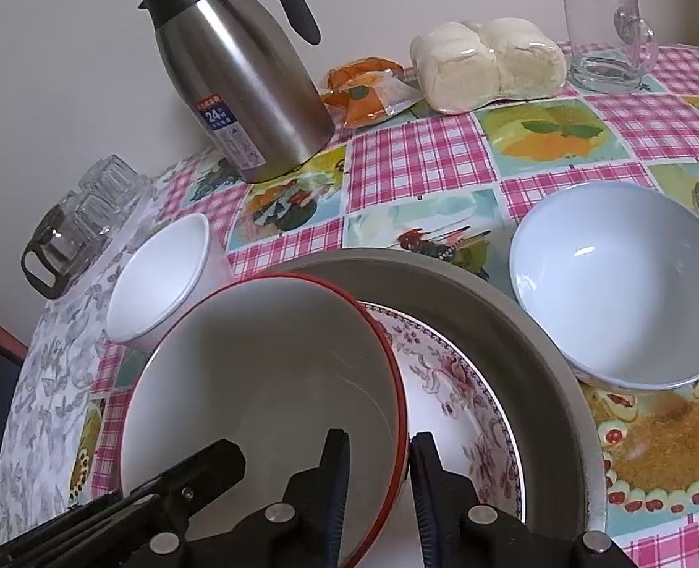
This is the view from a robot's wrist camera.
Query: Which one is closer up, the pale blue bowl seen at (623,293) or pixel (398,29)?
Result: pale blue bowl seen at (623,293)
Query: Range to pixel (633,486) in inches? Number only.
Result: 4.7
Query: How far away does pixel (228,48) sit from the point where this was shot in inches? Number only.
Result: 11.7
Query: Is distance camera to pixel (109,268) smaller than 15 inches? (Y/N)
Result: N
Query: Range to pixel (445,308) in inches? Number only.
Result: 6.0
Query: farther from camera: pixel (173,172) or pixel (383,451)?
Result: pixel (173,172)
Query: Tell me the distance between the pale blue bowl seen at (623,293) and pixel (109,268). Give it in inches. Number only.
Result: 23.0
